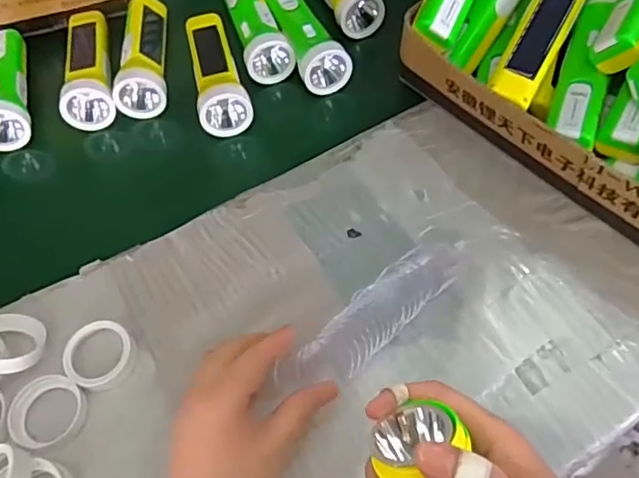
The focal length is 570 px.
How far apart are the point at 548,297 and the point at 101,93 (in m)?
0.450

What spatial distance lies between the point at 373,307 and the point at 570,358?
0.150 meters

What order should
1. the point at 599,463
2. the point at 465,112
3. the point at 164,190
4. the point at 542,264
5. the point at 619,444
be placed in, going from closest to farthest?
the point at 542,264 < the point at 465,112 < the point at 164,190 < the point at 599,463 < the point at 619,444

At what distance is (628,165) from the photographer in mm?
457

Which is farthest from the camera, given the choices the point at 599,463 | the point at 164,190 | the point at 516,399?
the point at 599,463

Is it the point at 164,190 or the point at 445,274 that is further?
the point at 164,190

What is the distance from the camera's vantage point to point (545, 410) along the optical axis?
40.3 cm

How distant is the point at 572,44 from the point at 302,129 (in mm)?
267

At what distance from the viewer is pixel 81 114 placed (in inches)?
21.67

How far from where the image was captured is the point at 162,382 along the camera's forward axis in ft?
1.417

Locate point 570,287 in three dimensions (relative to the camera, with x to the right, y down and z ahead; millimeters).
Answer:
(199, 39, 452)

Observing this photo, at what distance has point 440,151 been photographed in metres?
0.525

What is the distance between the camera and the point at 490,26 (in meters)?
0.509

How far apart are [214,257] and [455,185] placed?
0.223m

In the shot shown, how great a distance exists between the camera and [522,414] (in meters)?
0.403

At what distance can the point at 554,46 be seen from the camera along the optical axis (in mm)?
474

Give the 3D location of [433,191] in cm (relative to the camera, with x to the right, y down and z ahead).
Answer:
(10.1, -4.3, 50.6)

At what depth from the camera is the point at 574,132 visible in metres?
0.447

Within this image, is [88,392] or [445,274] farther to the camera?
[445,274]

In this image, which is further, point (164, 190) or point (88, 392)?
point (164, 190)

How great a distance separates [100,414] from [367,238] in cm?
25.0

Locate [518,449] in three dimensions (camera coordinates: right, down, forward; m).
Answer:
(0.105, 0.111, 0.300)

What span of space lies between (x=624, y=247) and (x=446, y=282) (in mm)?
151
